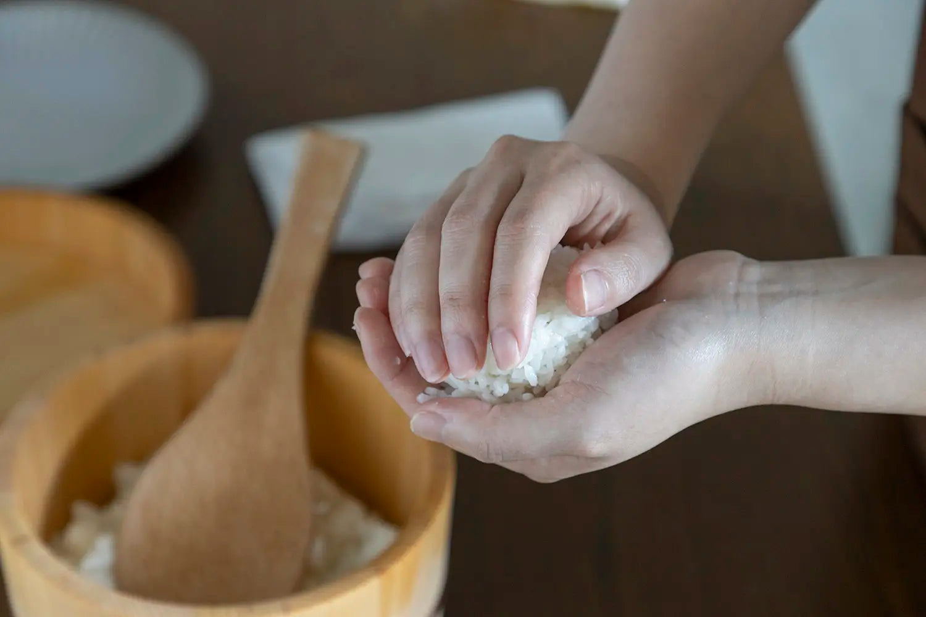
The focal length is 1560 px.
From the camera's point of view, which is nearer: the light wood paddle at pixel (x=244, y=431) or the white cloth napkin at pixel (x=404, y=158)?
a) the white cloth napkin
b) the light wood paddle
b
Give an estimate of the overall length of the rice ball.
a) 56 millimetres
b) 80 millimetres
b
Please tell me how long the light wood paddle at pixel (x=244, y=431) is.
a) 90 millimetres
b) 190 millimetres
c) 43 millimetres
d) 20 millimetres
b
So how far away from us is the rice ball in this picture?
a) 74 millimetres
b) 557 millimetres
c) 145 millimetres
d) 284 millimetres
b
